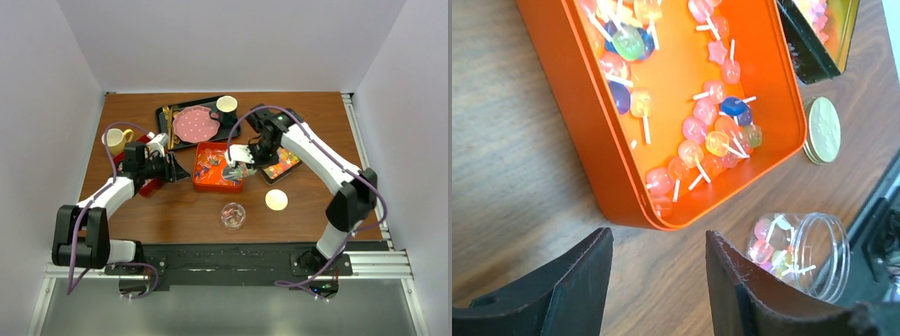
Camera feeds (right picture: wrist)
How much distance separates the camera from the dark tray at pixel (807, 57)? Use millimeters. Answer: 343
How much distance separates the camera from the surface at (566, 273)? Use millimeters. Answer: 91
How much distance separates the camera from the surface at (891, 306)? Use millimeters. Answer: 33
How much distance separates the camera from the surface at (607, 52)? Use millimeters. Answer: 230
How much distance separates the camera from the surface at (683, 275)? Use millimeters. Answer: 265
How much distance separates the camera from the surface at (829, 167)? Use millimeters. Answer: 437
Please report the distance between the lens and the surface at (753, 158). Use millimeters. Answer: 308
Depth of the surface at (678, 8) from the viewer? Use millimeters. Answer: 278
